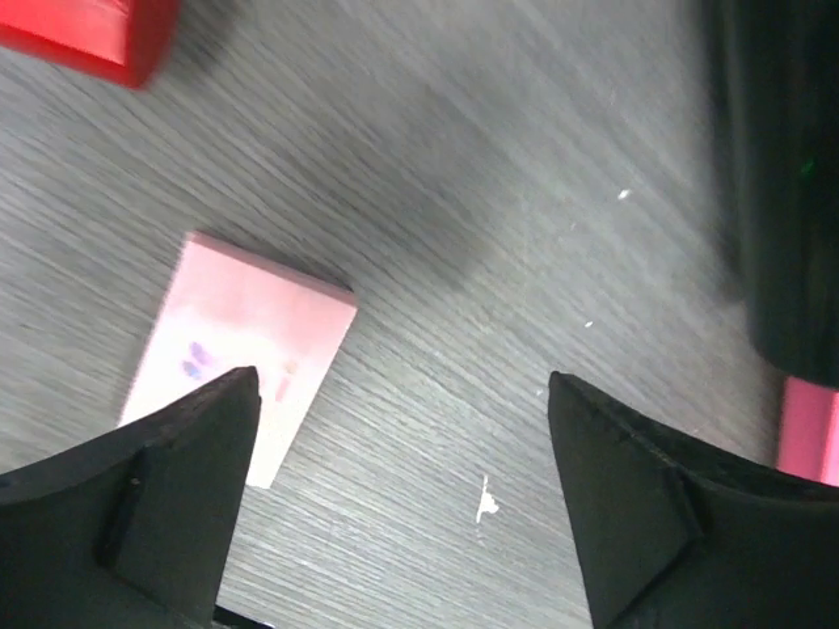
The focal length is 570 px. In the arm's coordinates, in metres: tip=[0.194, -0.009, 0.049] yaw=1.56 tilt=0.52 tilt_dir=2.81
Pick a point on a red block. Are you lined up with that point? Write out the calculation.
Red block: pixel (100, 36)
Going straight down, the gripper lands at: (381, 328)
Offset right in the picture ≈ -0.058 m
Offset up in the picture ≈ 0.082 m
Picture right, in the arm's axes = (cos(yaw), sin(yaw)) = (cos(1.56), sin(1.56)) = (0.011, 1.000)
Picture up, in the arm's axes = (-sin(yaw), cos(yaw)) = (-1.000, 0.011)
Move = offset right × picture right + offset up × picture up = -0.058 × (0.011, 1.000) + 0.082 × (-1.000, 0.011) = (-0.083, -0.057) m
New position = tip + move = (0.194, -0.009) + (-0.083, -0.057) = (0.111, -0.066) m
Length of the move = √((-0.083)² + (-0.057)²) = 0.101 m
Lined up (within 0.02 m)? 0.101 ≥ 0.02, so no
